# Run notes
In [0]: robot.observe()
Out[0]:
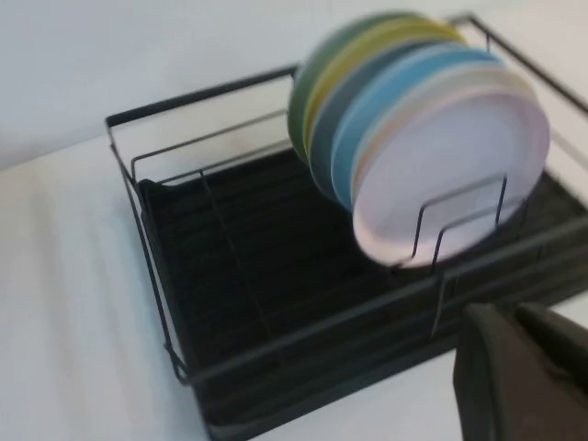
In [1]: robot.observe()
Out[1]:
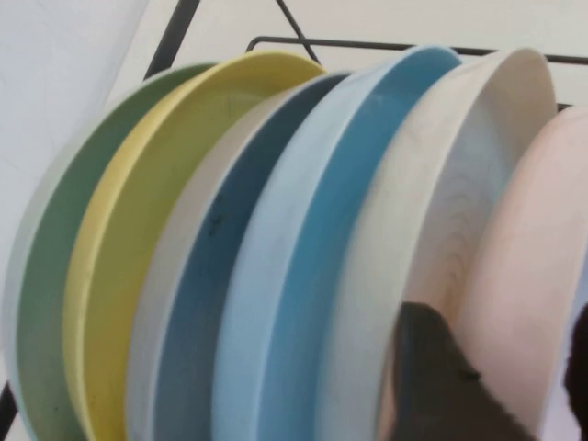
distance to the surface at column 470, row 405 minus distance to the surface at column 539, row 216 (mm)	-37
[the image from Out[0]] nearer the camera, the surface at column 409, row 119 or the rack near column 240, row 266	surface at column 409, row 119
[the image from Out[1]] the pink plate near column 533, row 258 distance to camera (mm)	102
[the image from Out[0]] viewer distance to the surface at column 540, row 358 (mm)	87
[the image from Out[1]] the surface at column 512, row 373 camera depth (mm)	97
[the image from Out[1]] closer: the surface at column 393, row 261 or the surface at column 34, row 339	surface at column 393, row 261
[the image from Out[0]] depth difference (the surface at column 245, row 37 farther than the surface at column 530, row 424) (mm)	614
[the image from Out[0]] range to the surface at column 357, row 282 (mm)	514
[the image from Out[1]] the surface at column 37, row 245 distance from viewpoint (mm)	171
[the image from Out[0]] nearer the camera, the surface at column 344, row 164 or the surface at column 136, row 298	surface at column 344, row 164
